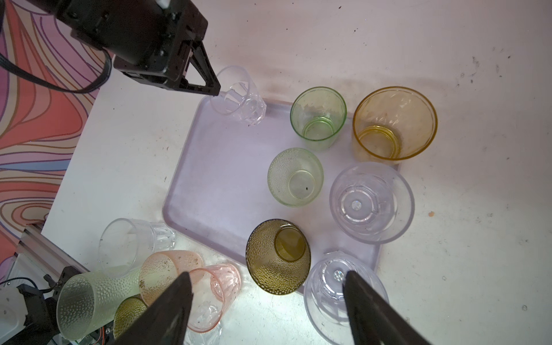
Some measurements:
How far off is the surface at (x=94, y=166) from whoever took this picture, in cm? 49cm from the camera.
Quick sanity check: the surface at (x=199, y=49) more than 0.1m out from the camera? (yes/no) yes
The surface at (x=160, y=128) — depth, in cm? 45cm or so.
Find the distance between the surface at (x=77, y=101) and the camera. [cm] Depth: 55cm.
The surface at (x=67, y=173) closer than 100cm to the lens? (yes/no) yes
